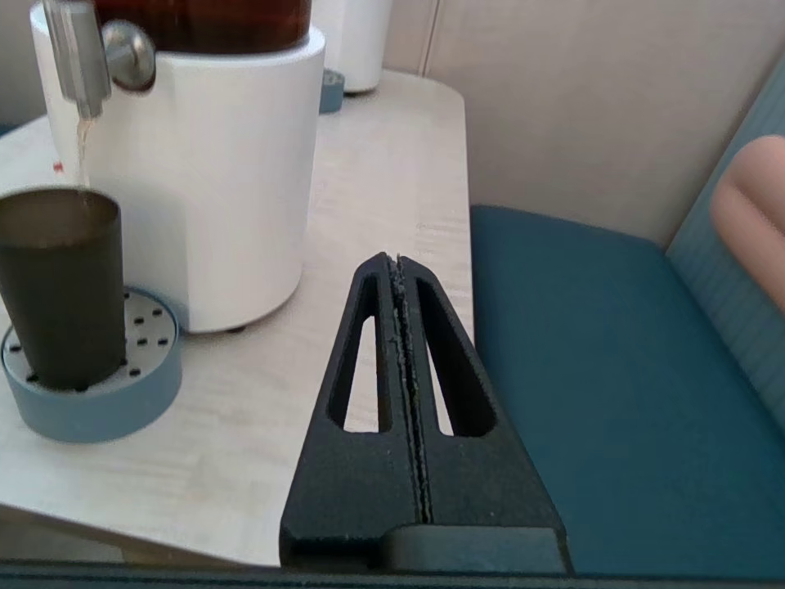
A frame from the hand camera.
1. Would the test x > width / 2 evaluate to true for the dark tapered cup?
no
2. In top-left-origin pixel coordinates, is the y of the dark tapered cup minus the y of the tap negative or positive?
positive
